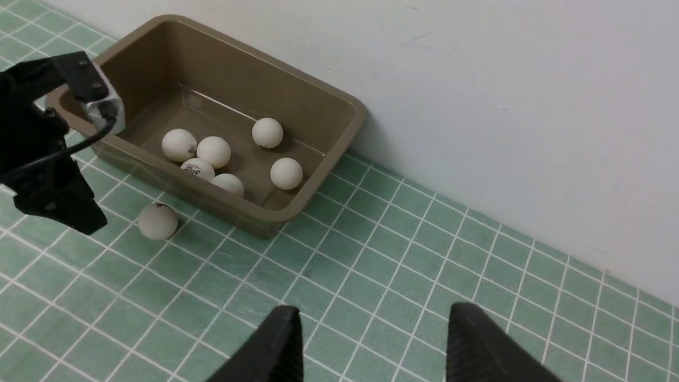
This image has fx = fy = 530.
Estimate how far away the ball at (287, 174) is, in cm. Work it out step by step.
True size ~ 3.8 cm
Edge pixels: (270, 174), (302, 174)
Size in the image = 302 - 270 = 32 px
Depth = focal length * true size / size in the image = 530 * 3.8 / 32 = 62.9 cm
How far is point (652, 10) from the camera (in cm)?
46.3
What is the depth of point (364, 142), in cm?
72.2
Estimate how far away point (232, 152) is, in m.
0.689
